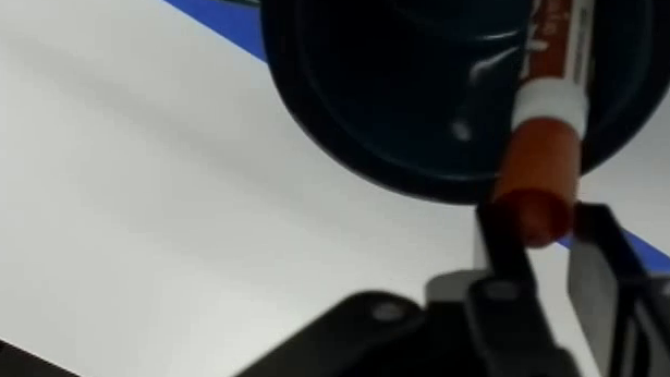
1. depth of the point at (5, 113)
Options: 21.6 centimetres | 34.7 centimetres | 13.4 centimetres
34.7 centimetres
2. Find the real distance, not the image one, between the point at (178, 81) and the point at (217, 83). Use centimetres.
1.6 centimetres
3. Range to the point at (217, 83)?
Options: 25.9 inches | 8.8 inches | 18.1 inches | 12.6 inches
12.6 inches
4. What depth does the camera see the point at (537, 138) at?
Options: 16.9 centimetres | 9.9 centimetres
16.9 centimetres
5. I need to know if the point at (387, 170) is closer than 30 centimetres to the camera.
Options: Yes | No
Yes
